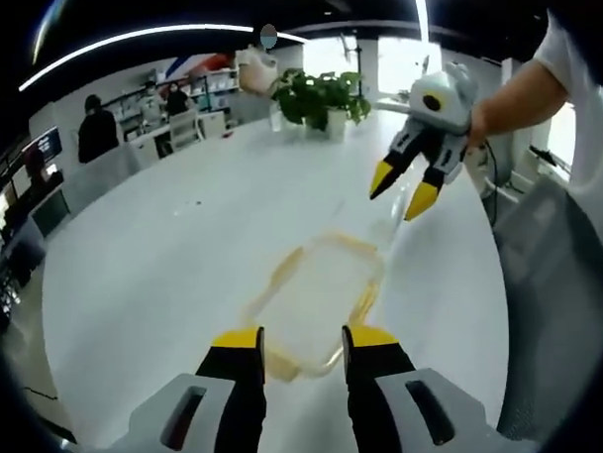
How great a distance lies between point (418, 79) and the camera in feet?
0.548

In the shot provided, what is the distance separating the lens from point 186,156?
0.736m

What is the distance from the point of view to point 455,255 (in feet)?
0.843

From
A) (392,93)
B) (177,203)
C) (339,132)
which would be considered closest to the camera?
(177,203)

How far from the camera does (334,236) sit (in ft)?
1.010

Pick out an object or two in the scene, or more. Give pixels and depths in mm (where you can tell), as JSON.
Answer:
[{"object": "potted plant", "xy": [320, 97], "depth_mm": 616}, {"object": "white table", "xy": [161, 258], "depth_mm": 283}, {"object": "grey chair", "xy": [562, 307]}, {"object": "clear plastic food container", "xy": [318, 299]}]

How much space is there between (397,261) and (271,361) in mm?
200

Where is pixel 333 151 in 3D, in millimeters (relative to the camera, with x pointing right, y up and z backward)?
(98, 235, -623)

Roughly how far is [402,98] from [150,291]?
16.005ft

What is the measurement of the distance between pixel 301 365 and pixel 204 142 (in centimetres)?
103.5

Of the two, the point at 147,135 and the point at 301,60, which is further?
the point at 301,60

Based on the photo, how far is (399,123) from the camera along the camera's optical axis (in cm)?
110.5

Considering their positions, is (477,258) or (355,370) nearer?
(355,370)

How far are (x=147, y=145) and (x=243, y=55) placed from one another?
1.750 m

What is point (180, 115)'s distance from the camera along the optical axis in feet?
7.180

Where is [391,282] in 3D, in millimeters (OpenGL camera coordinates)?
(111, -68, -236)

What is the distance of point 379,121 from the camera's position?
3.620 ft

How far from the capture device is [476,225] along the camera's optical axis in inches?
12.06
